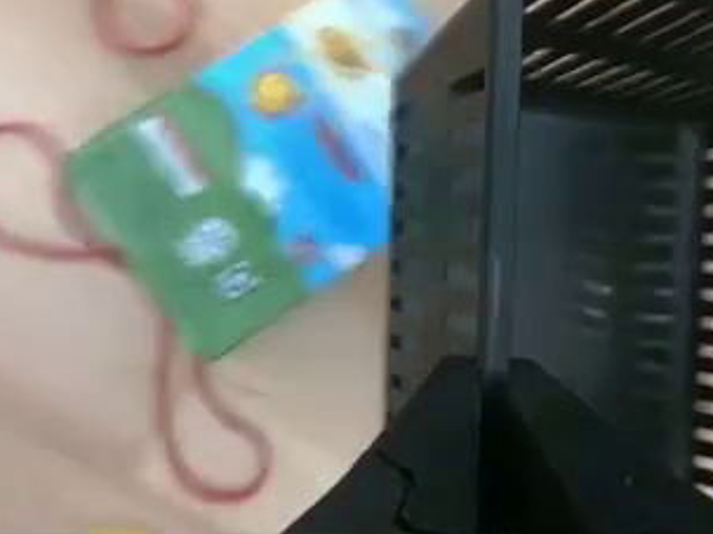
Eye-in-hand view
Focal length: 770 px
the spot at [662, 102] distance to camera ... 164 millimeters
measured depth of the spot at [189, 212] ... 227 millimeters
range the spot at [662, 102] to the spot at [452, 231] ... 74 millimeters
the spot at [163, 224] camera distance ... 228 millimeters
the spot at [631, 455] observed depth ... 73 millimeters
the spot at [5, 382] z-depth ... 261 millimeters
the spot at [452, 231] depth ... 122 millimeters
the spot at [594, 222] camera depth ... 168 millimeters
